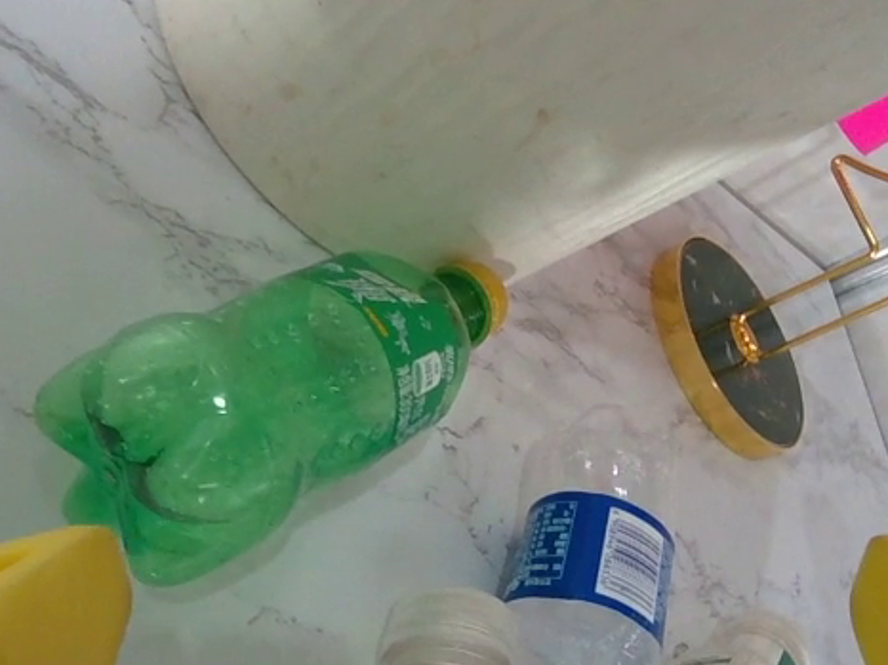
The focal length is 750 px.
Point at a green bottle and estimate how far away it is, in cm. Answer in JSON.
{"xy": [202, 422], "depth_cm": 16.3}
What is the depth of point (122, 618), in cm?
9.7
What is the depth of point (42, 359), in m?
0.197
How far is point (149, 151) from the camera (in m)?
0.247
